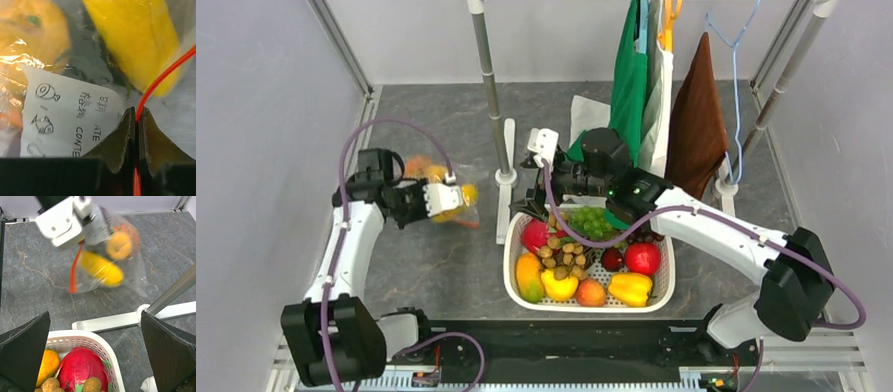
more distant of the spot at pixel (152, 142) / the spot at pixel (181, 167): The spot at pixel (152, 142).
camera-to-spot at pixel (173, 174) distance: 33 millimetres.
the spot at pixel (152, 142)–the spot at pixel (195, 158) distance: 201 millimetres.
